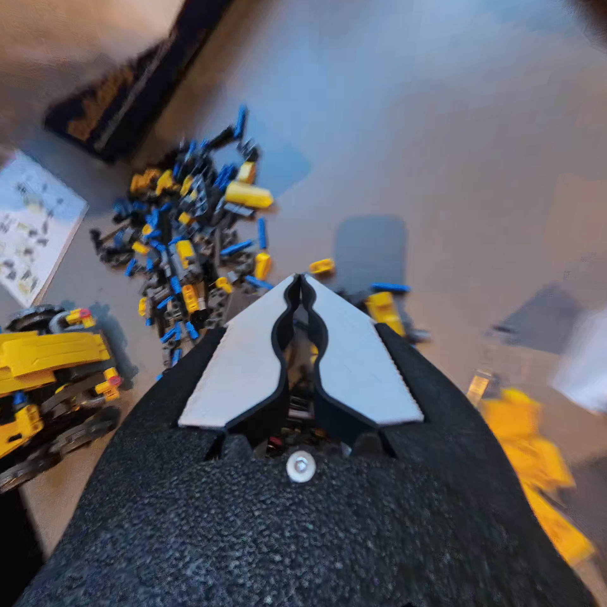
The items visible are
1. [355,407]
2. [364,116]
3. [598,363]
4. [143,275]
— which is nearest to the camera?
[355,407]

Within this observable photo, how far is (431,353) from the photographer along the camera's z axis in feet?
0.552

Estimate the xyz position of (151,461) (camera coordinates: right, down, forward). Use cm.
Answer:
(-3.3, 3.5, 5.6)

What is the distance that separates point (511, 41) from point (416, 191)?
10.1 cm

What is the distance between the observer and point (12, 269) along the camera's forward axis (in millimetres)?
269

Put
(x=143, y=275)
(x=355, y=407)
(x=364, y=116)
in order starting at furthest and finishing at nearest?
1. (x=143, y=275)
2. (x=364, y=116)
3. (x=355, y=407)

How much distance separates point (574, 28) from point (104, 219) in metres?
0.367

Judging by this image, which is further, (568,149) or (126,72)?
(126,72)

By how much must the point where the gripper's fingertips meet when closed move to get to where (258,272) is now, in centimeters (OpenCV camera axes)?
(-3.4, -0.9, 4.3)

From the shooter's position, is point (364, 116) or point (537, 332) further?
point (364, 116)

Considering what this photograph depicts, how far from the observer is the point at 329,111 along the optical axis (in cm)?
18.6

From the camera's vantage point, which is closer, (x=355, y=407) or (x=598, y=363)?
(x=355, y=407)

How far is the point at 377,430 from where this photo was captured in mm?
63

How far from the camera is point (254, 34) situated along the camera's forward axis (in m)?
0.202

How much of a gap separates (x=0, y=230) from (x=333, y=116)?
1.178 feet

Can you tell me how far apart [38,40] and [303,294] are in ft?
0.377

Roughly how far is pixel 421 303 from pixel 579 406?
10.3 centimetres

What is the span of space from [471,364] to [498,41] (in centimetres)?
20.2

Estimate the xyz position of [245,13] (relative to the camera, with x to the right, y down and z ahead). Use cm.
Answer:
(-4.6, -23.2, 20.4)

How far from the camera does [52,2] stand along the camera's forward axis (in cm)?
6.4

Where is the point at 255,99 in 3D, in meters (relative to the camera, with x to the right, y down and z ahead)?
(-0.038, -0.161, 0.201)

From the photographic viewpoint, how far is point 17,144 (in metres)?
0.268

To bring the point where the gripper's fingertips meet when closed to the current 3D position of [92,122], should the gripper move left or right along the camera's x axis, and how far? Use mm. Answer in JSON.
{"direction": "left", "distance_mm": 157}

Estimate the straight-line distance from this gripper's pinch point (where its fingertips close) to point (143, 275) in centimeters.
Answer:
16.3

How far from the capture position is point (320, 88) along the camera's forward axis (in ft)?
0.617

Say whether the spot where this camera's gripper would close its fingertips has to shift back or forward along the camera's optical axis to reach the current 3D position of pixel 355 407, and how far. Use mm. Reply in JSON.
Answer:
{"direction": "back", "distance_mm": 85}

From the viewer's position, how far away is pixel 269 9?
19.9 centimetres
